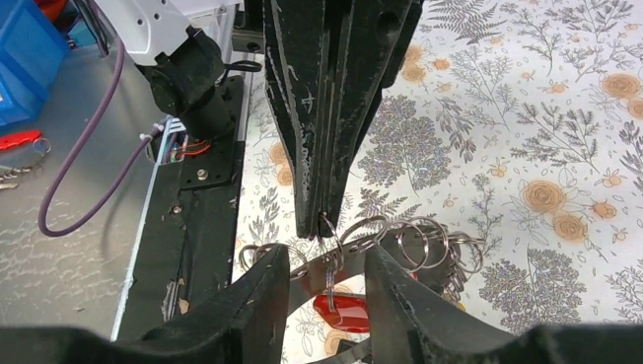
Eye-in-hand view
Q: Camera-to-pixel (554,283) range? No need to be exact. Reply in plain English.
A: That's 38 centimeters.
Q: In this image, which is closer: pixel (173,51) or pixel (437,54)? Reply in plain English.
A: Closer: pixel (173,51)
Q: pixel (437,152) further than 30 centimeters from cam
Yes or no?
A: yes
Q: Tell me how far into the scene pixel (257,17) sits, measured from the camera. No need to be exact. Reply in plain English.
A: It's 19 centimeters away.
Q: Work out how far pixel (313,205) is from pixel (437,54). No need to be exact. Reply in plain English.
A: Somewhere around 49 centimeters.
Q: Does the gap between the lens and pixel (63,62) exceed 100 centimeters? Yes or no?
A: no
